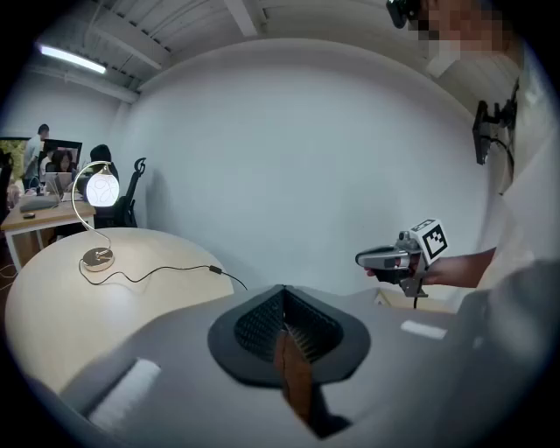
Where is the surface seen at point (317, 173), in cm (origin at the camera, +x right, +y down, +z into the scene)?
(23.5, -32.4, 82.8)

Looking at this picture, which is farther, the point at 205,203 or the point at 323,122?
the point at 205,203

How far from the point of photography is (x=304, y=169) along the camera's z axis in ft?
2.755

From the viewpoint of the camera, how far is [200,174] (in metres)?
1.002

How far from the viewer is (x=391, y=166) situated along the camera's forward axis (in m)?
0.717

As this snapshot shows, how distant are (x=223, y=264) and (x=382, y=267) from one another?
1.138 m

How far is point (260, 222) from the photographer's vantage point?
94.8 cm

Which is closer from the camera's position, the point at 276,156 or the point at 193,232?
the point at 276,156

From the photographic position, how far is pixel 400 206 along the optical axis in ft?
2.429

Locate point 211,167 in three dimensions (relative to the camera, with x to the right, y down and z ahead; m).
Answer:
(-0.583, -0.457, 0.974)

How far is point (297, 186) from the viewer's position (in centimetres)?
86.4

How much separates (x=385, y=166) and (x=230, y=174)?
44.31 inches

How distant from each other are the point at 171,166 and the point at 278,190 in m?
1.172

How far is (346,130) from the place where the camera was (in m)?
0.748

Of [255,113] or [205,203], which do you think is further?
[205,203]

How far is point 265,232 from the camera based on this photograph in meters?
0.949

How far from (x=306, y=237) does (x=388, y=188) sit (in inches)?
26.17
